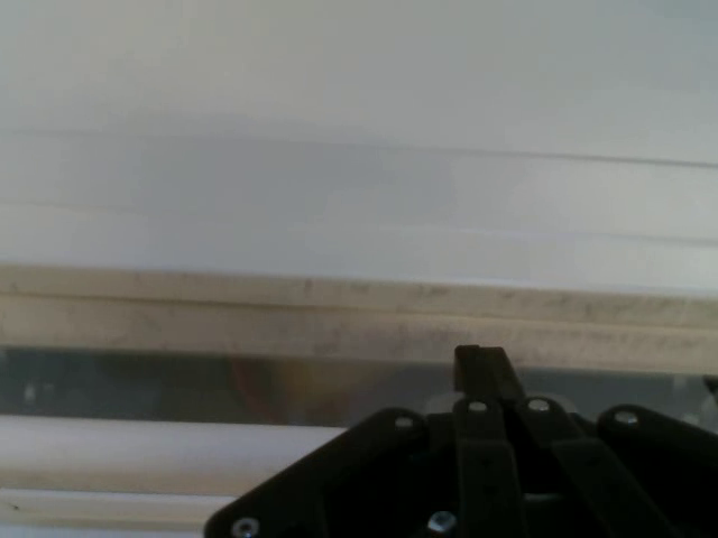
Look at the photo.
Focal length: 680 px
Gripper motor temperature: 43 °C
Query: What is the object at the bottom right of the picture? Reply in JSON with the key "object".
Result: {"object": "robot gripper"}
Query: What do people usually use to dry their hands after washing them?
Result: A towel
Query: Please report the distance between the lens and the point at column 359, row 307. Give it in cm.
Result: 21.4 centimetres.
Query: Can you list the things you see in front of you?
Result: I see a black gripper with metal screws, a pale panel, a beige ledge or strip, a dark shiny band and a pale horizontal bar.
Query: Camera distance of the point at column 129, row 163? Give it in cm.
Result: 22.2 centimetres.
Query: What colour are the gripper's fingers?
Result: Black
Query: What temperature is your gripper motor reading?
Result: The gripper motor is reading 43 °C.
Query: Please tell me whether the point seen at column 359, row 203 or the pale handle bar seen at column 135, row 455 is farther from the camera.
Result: The point seen at column 359, row 203.
